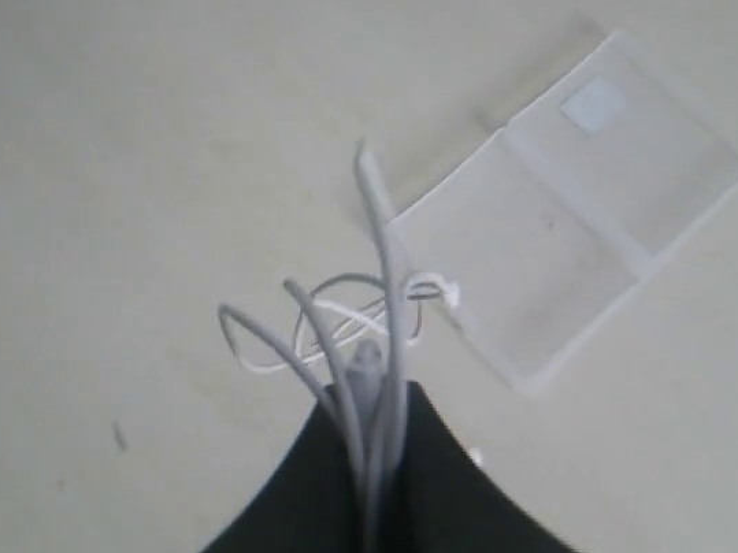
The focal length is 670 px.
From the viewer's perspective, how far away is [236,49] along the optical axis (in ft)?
1.291

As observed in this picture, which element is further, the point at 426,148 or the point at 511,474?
the point at 426,148

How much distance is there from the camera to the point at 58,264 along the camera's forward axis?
1.179ft

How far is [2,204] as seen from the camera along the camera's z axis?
0.367 meters

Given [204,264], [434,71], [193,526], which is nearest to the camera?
[193,526]

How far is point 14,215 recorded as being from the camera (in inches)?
14.40

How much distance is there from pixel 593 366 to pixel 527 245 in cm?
7.0

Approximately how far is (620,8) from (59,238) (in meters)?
0.351

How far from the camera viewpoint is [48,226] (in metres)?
0.365

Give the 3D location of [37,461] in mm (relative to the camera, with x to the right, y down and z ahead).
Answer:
(-161, 90, 334)

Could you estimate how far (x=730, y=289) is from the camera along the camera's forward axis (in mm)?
361

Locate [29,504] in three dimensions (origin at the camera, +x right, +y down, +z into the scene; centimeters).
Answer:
(-16.2, 10.9, 32.9)

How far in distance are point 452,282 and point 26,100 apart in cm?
26.3

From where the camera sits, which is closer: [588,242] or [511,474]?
[511,474]

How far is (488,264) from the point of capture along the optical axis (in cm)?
36.1

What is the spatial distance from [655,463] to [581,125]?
18.4 cm

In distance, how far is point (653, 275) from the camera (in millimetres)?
361

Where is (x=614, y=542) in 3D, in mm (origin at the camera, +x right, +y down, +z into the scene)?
(115, 125, 327)

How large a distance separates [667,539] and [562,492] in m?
0.052

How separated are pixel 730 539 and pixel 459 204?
0.679ft

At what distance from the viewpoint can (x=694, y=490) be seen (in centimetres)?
33.4

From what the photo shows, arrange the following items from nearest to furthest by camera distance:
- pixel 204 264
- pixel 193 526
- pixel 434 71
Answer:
pixel 193 526
pixel 204 264
pixel 434 71

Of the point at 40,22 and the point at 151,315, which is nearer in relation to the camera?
the point at 151,315
